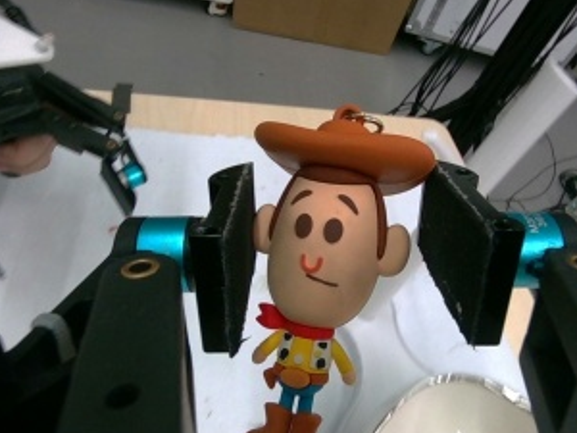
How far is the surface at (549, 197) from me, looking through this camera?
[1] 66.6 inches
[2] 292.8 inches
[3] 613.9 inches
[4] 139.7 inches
1
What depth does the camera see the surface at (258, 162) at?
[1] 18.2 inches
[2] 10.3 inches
1
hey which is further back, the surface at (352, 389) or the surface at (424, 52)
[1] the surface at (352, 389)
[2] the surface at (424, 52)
2
